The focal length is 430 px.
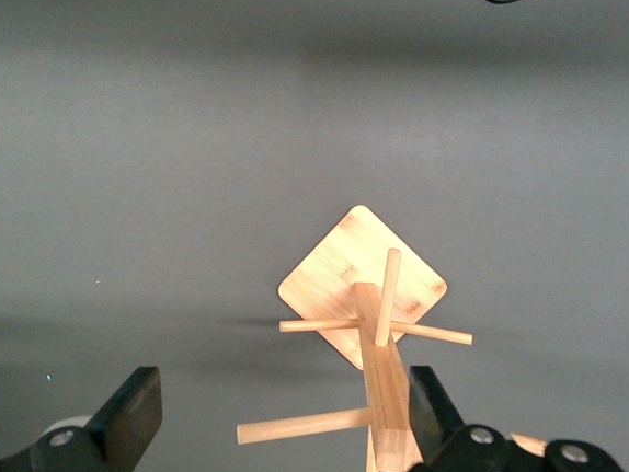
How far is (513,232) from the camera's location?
545 mm

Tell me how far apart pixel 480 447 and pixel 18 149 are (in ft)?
2.171

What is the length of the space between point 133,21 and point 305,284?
16.07 inches

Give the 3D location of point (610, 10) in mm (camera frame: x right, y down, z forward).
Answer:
(356, -272, 512)

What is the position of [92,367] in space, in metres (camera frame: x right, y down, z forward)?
(-0.314, 0.186, 0.590)

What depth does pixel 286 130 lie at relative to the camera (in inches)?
21.40

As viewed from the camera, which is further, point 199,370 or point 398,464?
point 199,370

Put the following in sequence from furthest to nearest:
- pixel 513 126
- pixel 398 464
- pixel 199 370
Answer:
1. pixel 199 370
2. pixel 513 126
3. pixel 398 464

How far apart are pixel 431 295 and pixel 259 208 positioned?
0.249m

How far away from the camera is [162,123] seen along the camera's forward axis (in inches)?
21.64

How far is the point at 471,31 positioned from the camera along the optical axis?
1.709ft

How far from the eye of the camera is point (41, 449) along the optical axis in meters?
0.101

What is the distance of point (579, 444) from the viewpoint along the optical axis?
100 millimetres

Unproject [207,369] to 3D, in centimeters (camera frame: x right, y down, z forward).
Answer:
(-14.8, 18.5, 58.3)

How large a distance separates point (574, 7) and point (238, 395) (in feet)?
2.153

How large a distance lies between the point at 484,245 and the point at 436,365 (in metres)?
0.170

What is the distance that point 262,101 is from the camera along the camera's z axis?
21.30 inches

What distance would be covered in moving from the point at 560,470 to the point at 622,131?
1.873 ft

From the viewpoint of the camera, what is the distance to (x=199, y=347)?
1.904 feet

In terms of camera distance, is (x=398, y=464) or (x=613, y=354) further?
(x=613, y=354)

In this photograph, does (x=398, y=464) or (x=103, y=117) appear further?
(x=103, y=117)

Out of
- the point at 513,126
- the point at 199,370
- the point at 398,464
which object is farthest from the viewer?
the point at 199,370

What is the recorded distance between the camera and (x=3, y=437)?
1.994 ft
